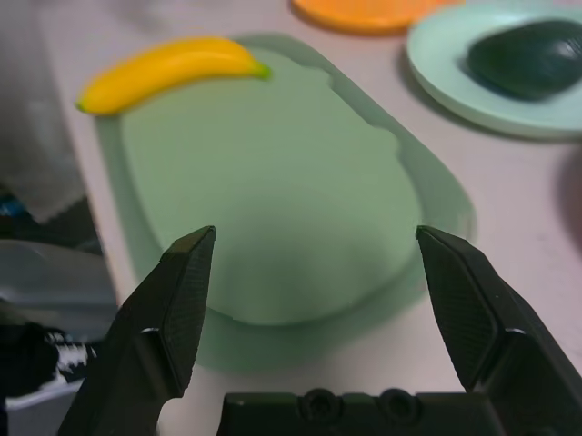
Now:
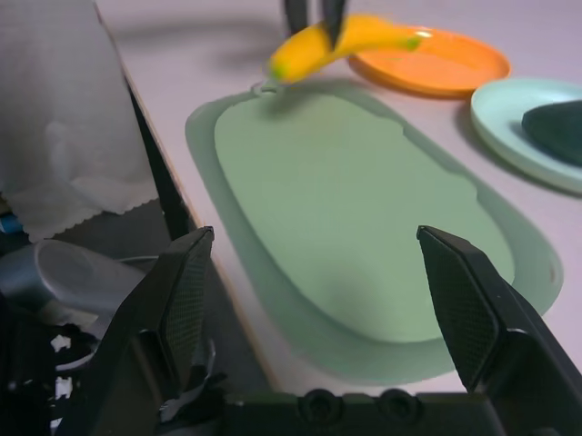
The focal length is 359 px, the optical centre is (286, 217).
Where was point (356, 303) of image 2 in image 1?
[243, 284]
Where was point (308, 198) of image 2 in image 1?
[212, 172]
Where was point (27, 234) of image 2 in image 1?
[29, 215]
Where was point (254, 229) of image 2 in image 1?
[150, 213]
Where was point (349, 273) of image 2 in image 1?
[241, 252]
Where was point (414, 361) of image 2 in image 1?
[291, 342]
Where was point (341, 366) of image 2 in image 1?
[215, 352]
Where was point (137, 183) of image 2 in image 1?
hidden
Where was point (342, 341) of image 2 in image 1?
[221, 326]
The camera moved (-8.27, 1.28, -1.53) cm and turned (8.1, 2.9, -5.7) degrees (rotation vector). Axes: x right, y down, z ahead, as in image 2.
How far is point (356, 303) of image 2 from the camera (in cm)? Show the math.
In image 1: (243, 284)
Lens distortion: small
Corrected for the turn = (243, 284) rotated by (-8.1, -2.9, 5.7) degrees = (213, 333)
Disparity in x = 213 - 356 = -143 px
Pixels from centre = 213 - 286 = -73 px
Depth = (focal length * move right - pixels from centre * move ahead) / disparity = (359 * (-8.27) - (-73) * (-1.53)) / (-143) = (-2968.93 - 111.69) / (-143) = -3080.62 / (-143) = 21.5 cm
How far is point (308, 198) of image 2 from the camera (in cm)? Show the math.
In image 1: (212, 172)
Lens distortion: small
Corrected for the turn = (212, 172) rotated by (-8.1, -2.9, 5.7) degrees = (196, 215)
Disparity in x = 196 - 308 = -112 px
Pixels from centre = 196 - 286 = -90 px
Depth = (focal length * move right - pixels from centre * move ahead) / disparity = (359 * (-8.27) - (-90) * (-1.53)) / (-112) = (-2968.93 - 137.7) / (-112) = -3106.63 / (-112) = 27.7 cm
